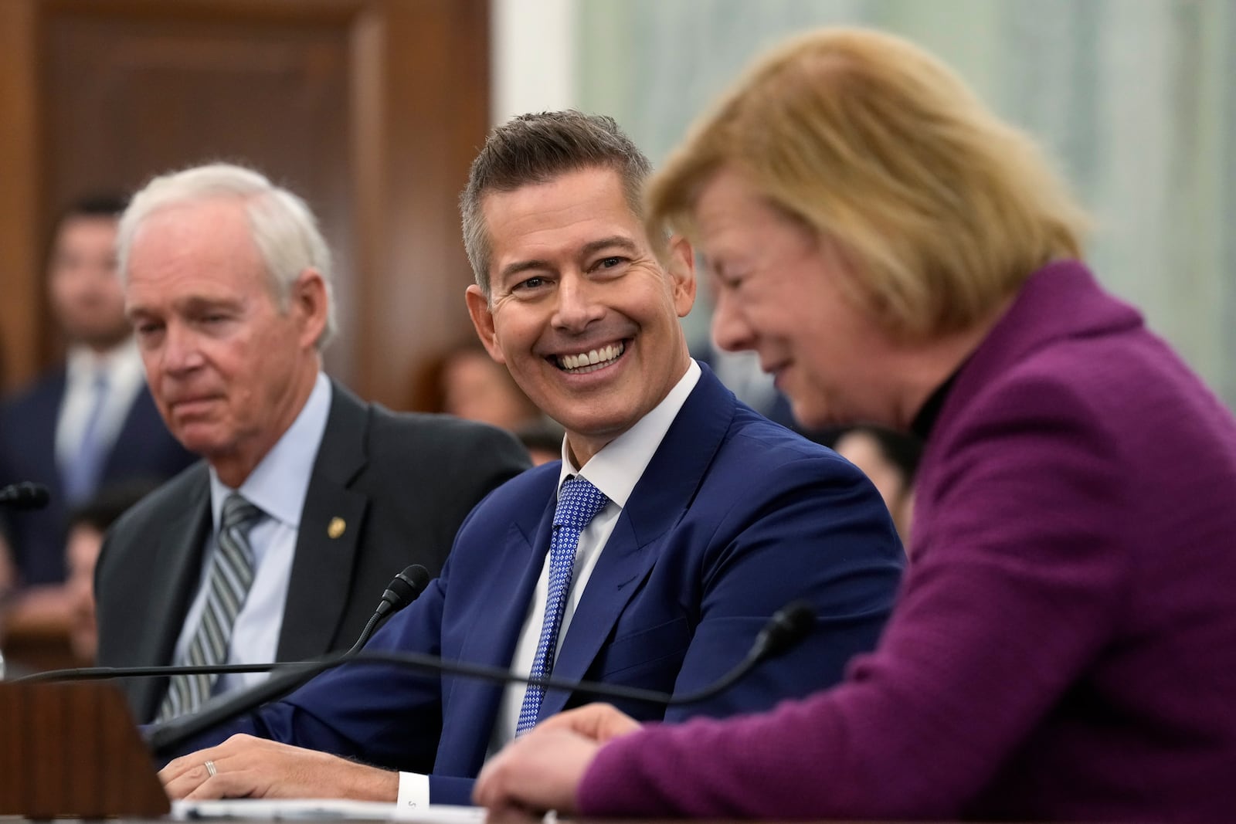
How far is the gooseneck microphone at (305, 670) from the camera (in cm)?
409.9
